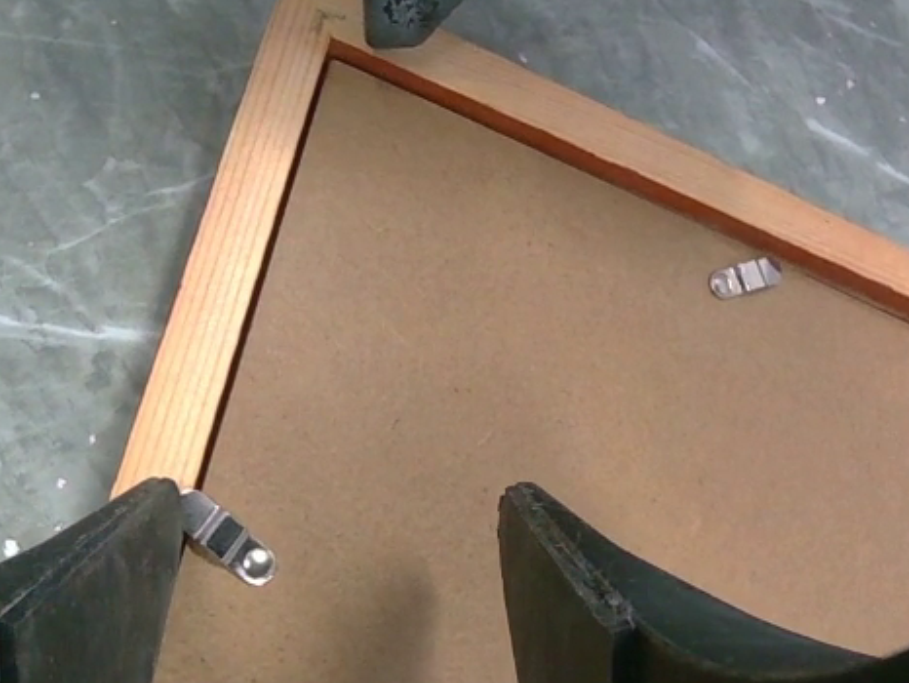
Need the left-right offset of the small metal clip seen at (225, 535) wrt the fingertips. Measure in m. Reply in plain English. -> Relative to the jaws, the side-to-side position of the small metal clip seen at (225, 535) is 0.022 metres to the left.
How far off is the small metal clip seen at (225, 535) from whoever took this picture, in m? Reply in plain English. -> Relative to the camera, the small metal clip seen at (225, 535) sits at a depth of 0.160 metres.
